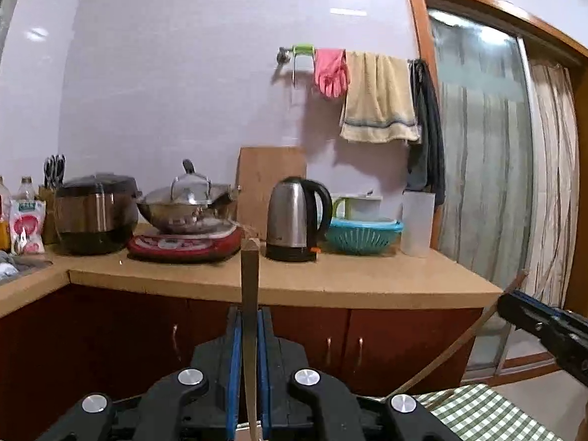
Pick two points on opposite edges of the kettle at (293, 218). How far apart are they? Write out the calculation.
True size ≈ 17.6 cm
Opposite edges: (268, 217), (330, 221)
Apparent size = √((330 - 268)² + (221 - 217)²) = 62 px
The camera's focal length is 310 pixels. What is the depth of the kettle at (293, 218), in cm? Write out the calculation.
Depth = focal length · true size / apparent size = 310 · 17.6 / 62 = 88.0 cm
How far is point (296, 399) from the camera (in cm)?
7.3
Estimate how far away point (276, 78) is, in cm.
109.5
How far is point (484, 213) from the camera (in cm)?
129.3
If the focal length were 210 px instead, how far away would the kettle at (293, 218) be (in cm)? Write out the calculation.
Depth = focal length · true size / apparent size = 210 · 17.6 / 62 = 59.6 cm
